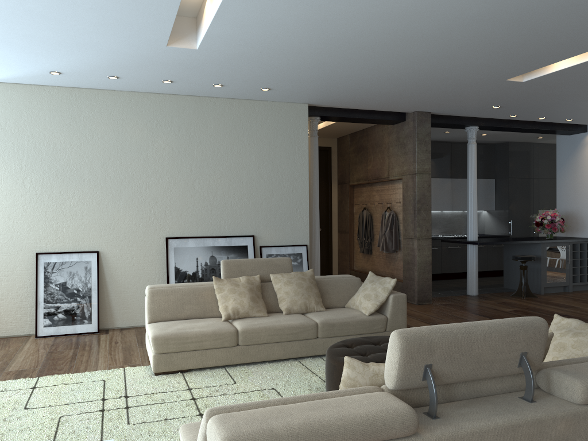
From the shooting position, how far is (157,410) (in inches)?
145

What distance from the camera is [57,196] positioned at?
617 cm

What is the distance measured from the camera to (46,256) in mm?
6119

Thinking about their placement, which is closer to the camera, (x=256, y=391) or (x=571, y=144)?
(x=256, y=391)

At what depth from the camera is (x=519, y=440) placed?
6.71ft

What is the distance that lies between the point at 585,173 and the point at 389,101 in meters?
4.74

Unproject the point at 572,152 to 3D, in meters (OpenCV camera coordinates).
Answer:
(5.32, -1.30, 9.74)

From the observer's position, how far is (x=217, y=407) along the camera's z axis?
6.37 ft

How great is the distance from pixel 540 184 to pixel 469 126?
397cm

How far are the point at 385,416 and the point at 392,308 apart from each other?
11.3 feet

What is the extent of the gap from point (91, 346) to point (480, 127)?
274 inches

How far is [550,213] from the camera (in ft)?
30.0

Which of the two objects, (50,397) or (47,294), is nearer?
(50,397)

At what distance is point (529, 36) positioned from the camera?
4.56 meters

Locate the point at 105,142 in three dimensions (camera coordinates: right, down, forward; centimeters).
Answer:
(-235, -97, 635)

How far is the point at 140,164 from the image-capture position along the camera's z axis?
21.3 ft

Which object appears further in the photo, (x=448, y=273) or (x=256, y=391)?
(x=448, y=273)

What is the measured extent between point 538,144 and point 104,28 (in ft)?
33.5

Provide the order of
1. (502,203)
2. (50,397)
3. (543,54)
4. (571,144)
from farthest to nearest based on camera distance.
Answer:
(502,203) → (571,144) → (543,54) → (50,397)

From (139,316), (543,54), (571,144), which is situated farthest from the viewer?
(571,144)

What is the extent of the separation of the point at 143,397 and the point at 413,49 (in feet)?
12.9

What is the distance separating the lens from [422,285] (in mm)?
7915

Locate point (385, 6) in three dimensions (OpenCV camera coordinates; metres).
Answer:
(0.69, -1.63, 3.86)
